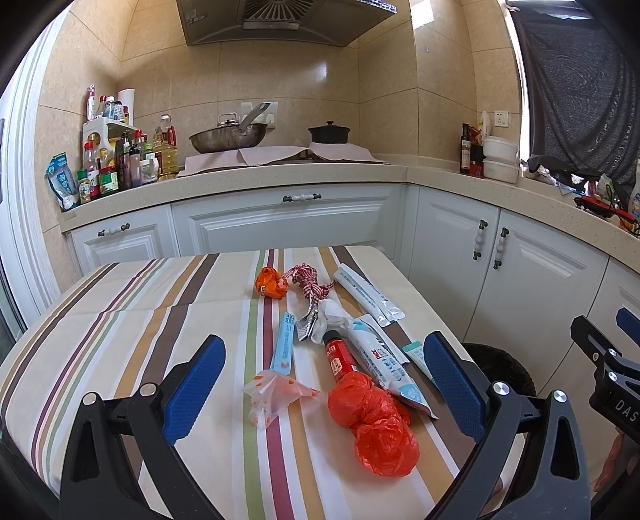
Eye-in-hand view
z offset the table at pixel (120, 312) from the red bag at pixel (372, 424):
16.1 centimeters
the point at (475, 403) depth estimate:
6.2 centimeters
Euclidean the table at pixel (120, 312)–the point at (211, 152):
67.9 centimeters
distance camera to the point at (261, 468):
13.6 centimeters
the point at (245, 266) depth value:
46.4 centimeters
